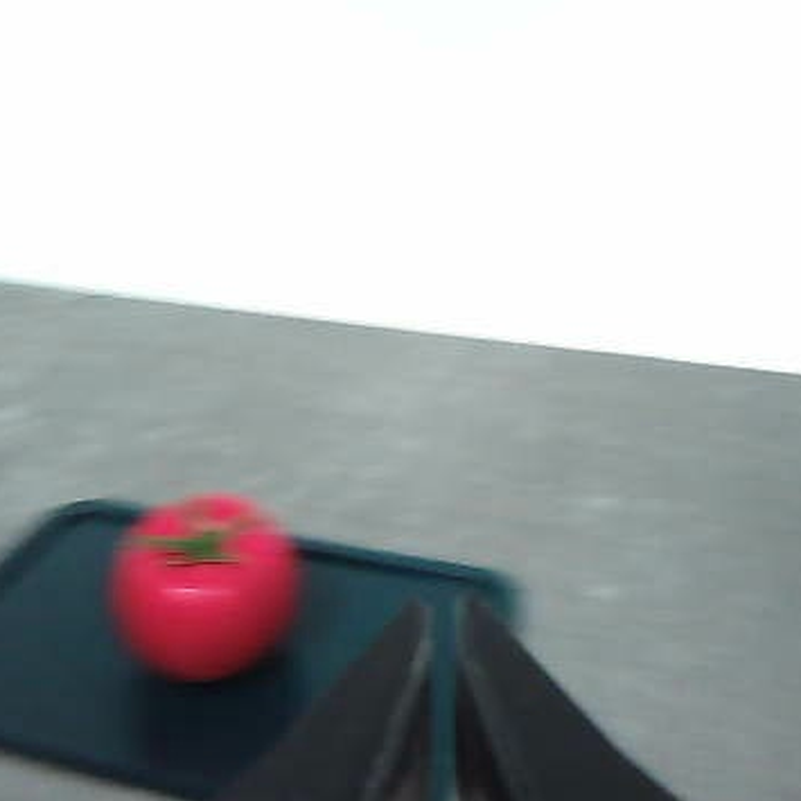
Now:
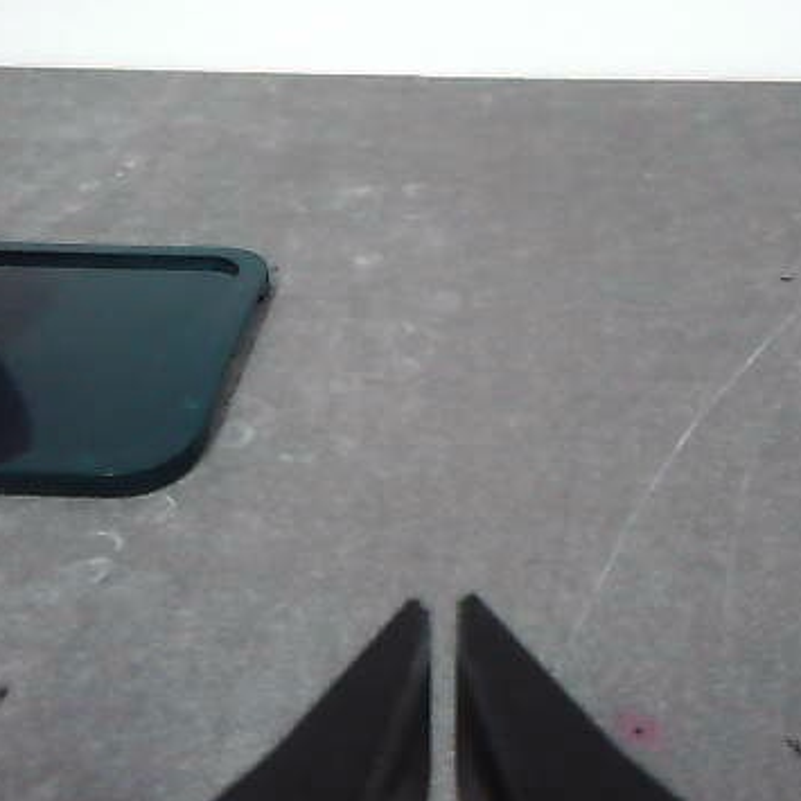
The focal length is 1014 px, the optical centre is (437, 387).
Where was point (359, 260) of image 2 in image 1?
[600, 591]
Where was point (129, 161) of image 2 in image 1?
[409, 444]
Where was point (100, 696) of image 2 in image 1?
out of view
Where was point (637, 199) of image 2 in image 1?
out of view
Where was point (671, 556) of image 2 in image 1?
out of view
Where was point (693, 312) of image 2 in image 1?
out of view
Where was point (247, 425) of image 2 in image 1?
hidden
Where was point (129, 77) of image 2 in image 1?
[409, 341]
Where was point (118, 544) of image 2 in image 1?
out of view
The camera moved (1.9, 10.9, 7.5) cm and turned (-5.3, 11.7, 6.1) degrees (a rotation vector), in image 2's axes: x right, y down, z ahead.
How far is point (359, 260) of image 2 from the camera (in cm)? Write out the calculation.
In image 1: (600, 591)
Lens distortion: small
Corrected for the turn = (600, 591) rotated by (5.3, -11.7, -6.1) degrees = (406, 486)
Parallax in y = 486 − 260 = 226 px
Pixels from centre = 486 − 387 = 99 px
Depth = (focal length × move down − pixels from centre × move ahead) / parallax = (1014 × 10.9 − 99 × 7.5) / 226 = (11052.6 − 742.5) / 226 = 10310.1 / 226 = 45.6 cm
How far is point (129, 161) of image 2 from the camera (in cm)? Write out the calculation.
In image 1: (409, 444)
Lens distortion: small
Corrected for the turn = (409, 444) rotated by (5.3, -11.7, -6.1) degrees = (199, 364)
Parallax in y = 364 − 161 = 203 px
Pixels from centre = 364 − 387 = -23 px
Depth = (focal length × move down − pixels from centre × move ahead) / parallax = (1014 × 10.9 − (-23) × 7.5) / 203 = (11052.6 − (-172.5)) / 203 = 11225.1 / 203 = 55.3 cm
